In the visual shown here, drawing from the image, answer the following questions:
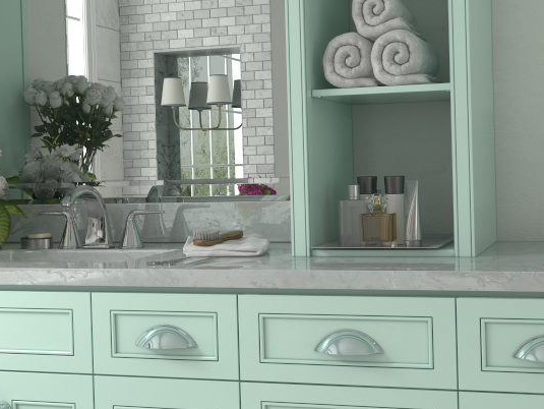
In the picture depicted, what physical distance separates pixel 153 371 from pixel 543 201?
1224 mm

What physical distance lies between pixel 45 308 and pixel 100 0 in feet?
3.95

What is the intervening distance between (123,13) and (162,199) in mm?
648

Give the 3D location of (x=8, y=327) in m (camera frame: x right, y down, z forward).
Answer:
(-0.69, 0.32, 2.46)

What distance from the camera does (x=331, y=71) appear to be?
2.43 metres

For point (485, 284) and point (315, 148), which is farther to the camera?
point (315, 148)

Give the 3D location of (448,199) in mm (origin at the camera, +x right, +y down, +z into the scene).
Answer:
(543, -14, 2732)

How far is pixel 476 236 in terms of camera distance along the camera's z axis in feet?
7.54

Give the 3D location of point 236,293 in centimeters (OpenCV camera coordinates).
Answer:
(-9, 22, 226)

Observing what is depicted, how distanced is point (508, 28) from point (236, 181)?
997 millimetres

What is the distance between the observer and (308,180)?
2438mm

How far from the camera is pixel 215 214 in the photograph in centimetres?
300

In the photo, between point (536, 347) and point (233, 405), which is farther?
point (233, 405)

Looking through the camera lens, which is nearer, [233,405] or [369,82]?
[233,405]

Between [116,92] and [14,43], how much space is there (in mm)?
442

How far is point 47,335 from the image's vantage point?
2.42m

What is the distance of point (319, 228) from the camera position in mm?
2523

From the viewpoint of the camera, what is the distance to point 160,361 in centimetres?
230

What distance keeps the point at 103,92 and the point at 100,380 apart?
1153mm

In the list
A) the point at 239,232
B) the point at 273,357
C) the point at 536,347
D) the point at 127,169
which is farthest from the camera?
the point at 127,169

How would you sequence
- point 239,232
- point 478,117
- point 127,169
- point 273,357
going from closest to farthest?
point 273,357 → point 478,117 → point 239,232 → point 127,169

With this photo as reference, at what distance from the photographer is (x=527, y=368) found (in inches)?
77.4

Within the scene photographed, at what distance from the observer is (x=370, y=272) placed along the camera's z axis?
2.08 meters
